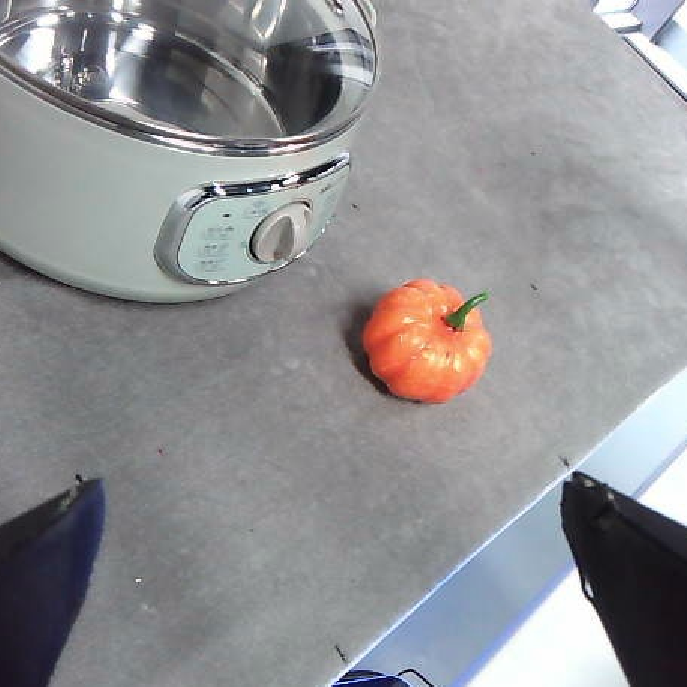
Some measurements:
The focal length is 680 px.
Question: Shifting the lid which way, left or right in the camera view, would widen the horizontal gap between it and the orange pumpkin?
Answer: left

Question: If you trim the photo inward from its left edge, which gets cut off first, the orange pumpkin or the lid?
Answer: the lid

Question: If the screen darkens row by row starting at the top, which of the orange pumpkin or the lid goes dark first?
Answer: the lid

Question: Moving your eyes upward from the bottom of the picture, which do you hit first: the lid or the orange pumpkin?
Answer: the orange pumpkin

